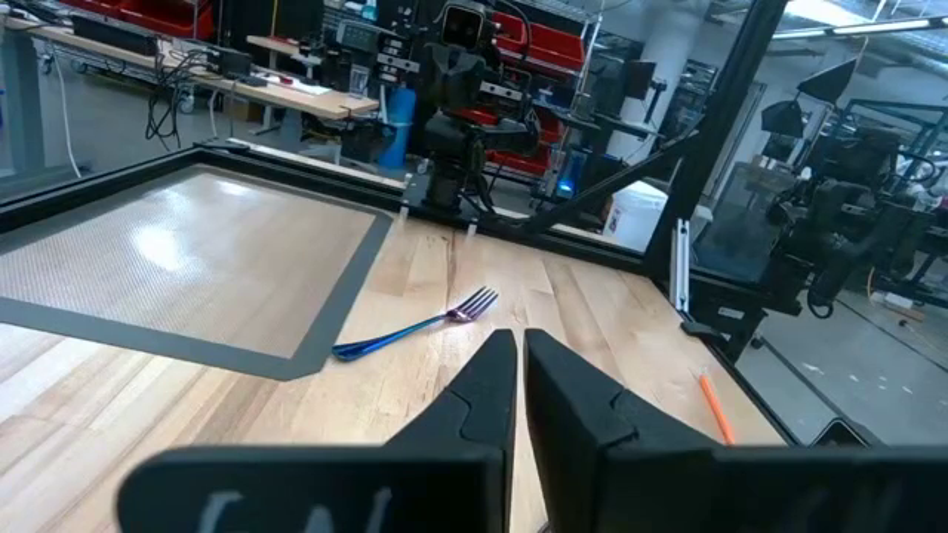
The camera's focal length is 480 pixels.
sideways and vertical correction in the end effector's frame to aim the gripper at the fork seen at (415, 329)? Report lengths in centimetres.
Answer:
7 centimetres left and 15 centimetres down
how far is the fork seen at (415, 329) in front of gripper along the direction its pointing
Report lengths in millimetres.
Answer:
302 millimetres
